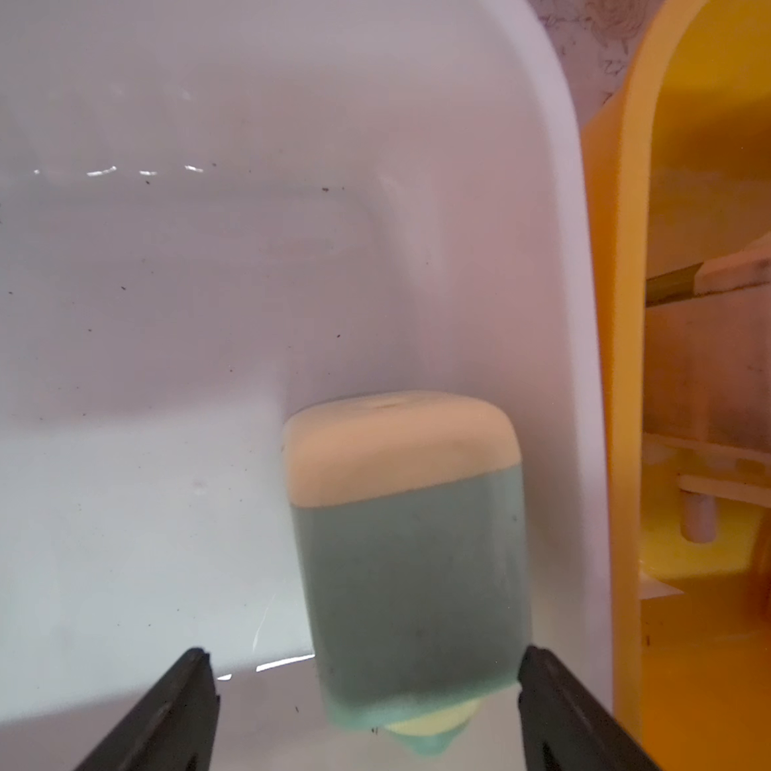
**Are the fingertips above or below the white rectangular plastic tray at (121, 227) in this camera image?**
below

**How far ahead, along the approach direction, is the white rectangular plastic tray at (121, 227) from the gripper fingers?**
3.8 inches

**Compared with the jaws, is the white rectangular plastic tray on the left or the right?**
left

